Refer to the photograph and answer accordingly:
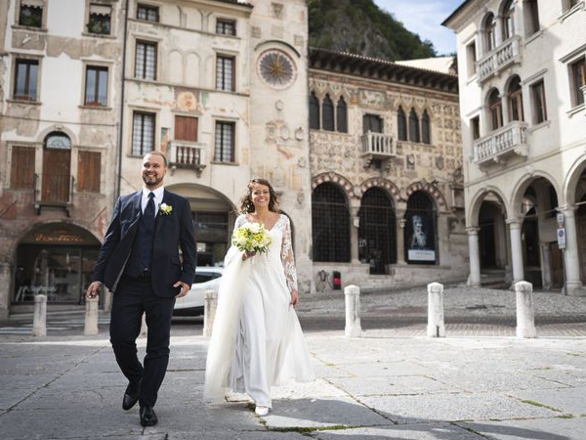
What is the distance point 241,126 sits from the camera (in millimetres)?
24546

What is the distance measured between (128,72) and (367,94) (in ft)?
40.0

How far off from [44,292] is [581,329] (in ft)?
67.0

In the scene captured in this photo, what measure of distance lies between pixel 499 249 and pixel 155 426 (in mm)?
28537

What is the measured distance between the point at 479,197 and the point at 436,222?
5018 millimetres

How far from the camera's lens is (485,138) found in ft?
75.1

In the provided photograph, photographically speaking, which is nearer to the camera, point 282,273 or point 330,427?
point 330,427

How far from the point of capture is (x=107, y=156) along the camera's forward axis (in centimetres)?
2255

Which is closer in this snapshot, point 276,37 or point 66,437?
point 66,437

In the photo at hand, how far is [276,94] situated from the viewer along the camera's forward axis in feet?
85.5

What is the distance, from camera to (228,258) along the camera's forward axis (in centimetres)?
474

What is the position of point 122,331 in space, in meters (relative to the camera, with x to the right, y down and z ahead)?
(-1.25, 0.82, 3.92)

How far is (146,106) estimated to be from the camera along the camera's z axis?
23219 millimetres

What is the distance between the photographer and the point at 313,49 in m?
26.5

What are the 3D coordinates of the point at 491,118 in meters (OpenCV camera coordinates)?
(8.77, -4.46, 23.79)

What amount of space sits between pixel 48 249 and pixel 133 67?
8.74 m

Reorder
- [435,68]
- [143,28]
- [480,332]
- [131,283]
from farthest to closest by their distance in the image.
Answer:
[435,68], [143,28], [480,332], [131,283]

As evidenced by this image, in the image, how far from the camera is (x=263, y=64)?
85.5ft

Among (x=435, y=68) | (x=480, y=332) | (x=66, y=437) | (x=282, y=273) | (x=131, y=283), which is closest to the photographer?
(x=66, y=437)

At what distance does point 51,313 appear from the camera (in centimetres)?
2148

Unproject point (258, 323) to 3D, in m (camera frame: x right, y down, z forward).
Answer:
(-0.28, 0.84, 4.38)

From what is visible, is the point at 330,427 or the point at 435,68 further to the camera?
the point at 435,68

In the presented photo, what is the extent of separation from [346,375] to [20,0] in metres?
23.3
